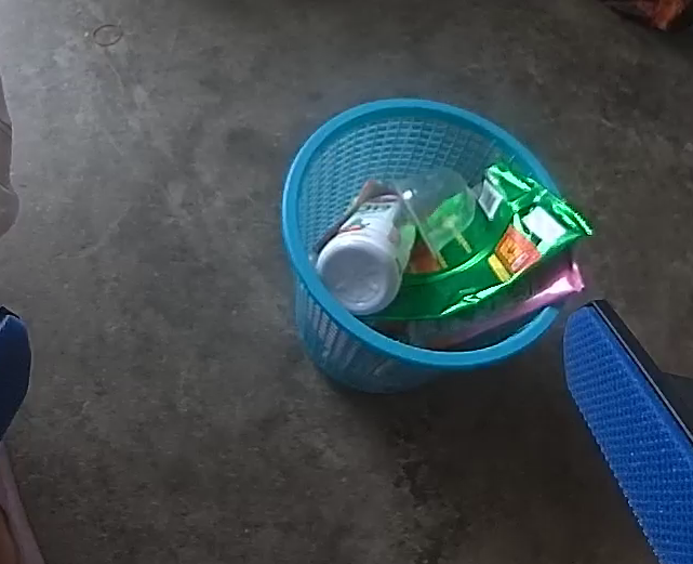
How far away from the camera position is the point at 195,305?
26.71 inches

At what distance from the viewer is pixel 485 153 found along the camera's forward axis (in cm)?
58.9

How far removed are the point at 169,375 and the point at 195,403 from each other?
0.038m

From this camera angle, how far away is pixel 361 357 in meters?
0.525

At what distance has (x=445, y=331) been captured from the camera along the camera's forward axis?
50.5cm

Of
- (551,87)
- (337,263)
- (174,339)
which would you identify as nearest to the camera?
(337,263)

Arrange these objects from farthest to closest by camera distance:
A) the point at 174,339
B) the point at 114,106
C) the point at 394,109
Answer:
the point at 114,106 → the point at 174,339 → the point at 394,109

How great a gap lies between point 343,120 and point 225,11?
44.7cm

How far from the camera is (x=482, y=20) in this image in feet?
3.226

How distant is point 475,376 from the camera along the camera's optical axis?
2.316 feet

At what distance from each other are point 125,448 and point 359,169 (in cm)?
34.7

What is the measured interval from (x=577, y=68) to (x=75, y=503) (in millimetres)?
917

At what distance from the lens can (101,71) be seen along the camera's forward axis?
788 millimetres

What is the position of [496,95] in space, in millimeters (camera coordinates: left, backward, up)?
(-218, -907, 259)

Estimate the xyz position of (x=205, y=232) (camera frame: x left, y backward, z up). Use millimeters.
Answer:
(154, -720, 53)

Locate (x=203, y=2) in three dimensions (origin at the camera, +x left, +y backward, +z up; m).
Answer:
(0.206, -0.879, 0.397)

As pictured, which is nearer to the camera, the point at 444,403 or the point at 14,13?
the point at 444,403

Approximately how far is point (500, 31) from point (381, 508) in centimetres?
73.2

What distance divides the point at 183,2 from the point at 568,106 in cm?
59.0

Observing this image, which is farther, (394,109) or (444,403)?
(444,403)

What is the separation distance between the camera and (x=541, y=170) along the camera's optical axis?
54.1 centimetres

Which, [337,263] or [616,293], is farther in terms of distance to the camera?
[616,293]

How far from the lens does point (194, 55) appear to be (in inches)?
32.69
